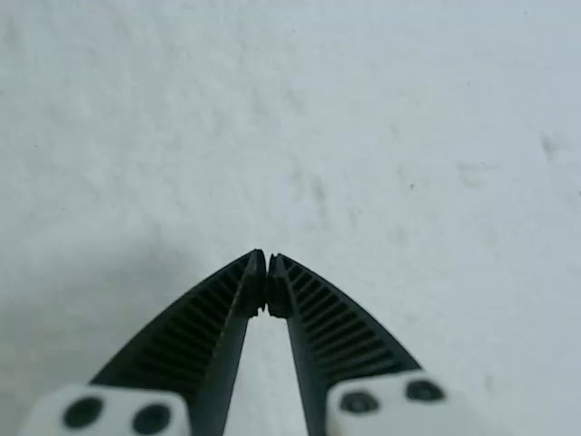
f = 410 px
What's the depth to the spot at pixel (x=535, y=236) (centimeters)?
23.0 cm

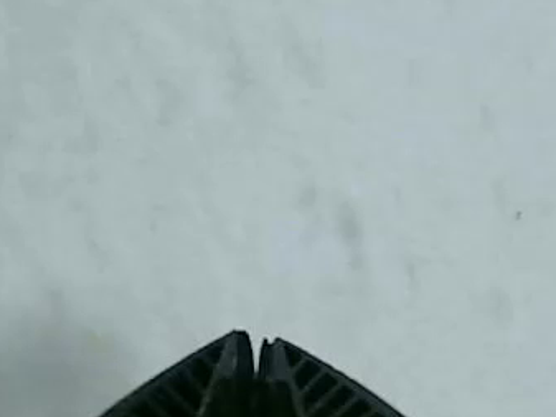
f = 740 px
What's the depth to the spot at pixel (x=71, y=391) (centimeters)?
16.2 cm

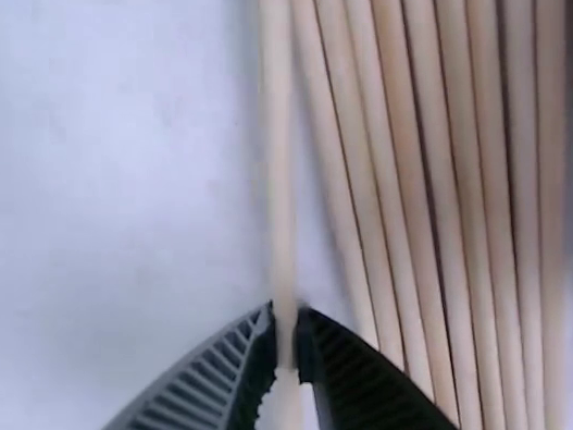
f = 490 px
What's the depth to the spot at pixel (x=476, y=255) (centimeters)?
12.4 cm

